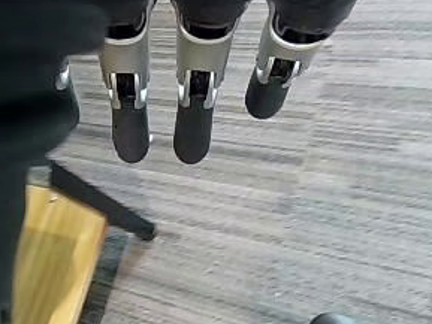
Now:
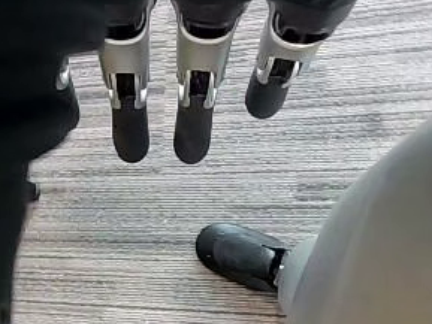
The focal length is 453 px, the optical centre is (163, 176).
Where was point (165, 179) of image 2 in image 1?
[285, 252]
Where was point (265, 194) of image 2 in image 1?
[393, 295]
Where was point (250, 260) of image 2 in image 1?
out of view
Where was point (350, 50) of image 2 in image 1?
out of view
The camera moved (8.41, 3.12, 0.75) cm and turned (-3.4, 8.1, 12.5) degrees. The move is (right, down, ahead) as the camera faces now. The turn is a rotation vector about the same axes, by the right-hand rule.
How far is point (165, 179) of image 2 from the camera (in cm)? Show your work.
In image 1: (285, 252)
Lens distortion: small
Corrected for the turn = (285, 252) rotated by (3.4, -8.1, -12.5) degrees = (228, 203)
Shift in x = 228 - 165 = 63 px
Pixels from centre = 228 - 163 = 65 px
Depth = (focal length * move right - pixels from centre * move ahead) / shift = (453 * 8.41 - 65 * 0.75) / 63 = (3809.73 - 48.75) / 63 = 3760.98 / 63 = 59.7 cm
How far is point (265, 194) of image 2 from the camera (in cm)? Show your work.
In image 1: (393, 295)
Lens distortion: small
Corrected for the turn = (393, 295) rotated by (3.4, -8.1, -12.5) degrees = (332, 219)
Shift in x = 332 - 265 = 67 px
Pixels from centre = 332 - 163 = 169 px
Depth = (focal length * move right - pixels from centre * move ahead) / shift = (453 * 8.41 - 169 * 0.75) / 67 = (3809.73 - 126.75) / 67 = 3682.98 / 67 = 55.0 cm
